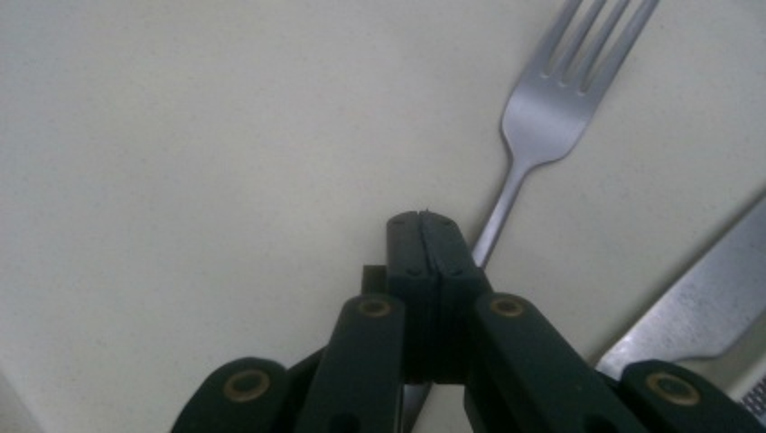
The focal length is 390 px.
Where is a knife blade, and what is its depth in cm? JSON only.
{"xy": [694, 322], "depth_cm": 10.6}
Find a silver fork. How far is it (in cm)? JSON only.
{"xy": [562, 85], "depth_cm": 11.9}
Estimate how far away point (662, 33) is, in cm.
12.0
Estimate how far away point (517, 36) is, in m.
0.122
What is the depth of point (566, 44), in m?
0.121
